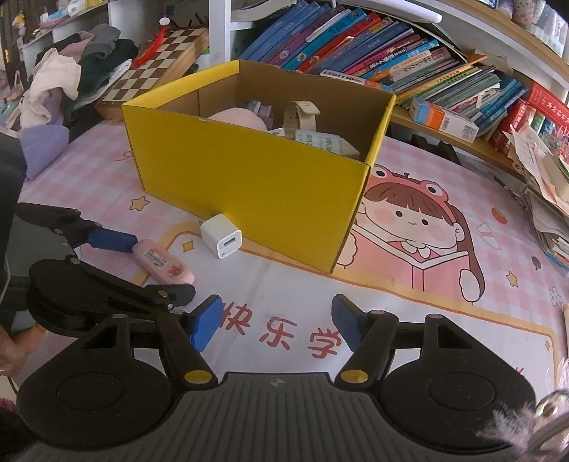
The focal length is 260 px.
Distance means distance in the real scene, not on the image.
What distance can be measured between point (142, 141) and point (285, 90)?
21.5cm

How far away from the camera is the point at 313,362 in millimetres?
187

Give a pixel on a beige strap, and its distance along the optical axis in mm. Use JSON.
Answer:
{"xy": [302, 116], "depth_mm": 293}

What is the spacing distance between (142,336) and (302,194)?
0.142m

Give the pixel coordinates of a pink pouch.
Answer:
(238, 119)

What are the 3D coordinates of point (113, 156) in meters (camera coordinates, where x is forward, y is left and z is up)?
(0.345, 0.259, 0.129)

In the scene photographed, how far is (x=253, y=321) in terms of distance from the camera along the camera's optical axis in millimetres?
206

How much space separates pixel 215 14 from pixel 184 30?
14.4cm

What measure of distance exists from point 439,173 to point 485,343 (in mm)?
296

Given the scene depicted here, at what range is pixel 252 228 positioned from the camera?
240 mm

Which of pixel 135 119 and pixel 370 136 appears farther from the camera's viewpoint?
pixel 370 136

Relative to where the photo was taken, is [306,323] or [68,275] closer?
[68,275]

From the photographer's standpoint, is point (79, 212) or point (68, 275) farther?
point (79, 212)

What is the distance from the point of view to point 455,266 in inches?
10.13

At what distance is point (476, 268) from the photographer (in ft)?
0.841

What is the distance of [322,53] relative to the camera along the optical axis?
440 mm

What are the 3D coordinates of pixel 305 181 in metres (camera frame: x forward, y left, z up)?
(0.178, -0.019, 0.039)

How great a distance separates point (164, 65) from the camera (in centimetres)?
41.3

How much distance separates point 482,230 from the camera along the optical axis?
0.988 ft
